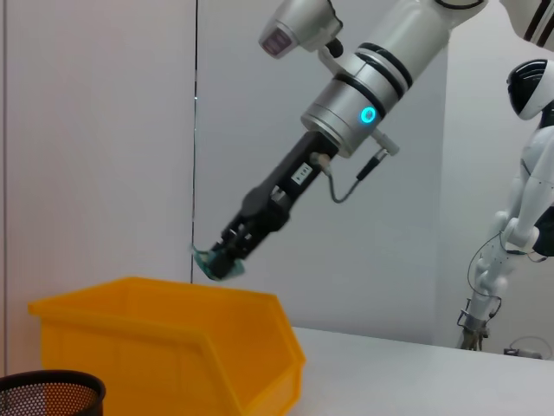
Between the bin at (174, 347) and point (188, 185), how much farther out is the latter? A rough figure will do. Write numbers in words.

forty-seven centimetres

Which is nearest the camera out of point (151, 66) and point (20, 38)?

point (20, 38)

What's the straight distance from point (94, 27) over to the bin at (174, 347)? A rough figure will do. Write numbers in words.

forty-two centimetres

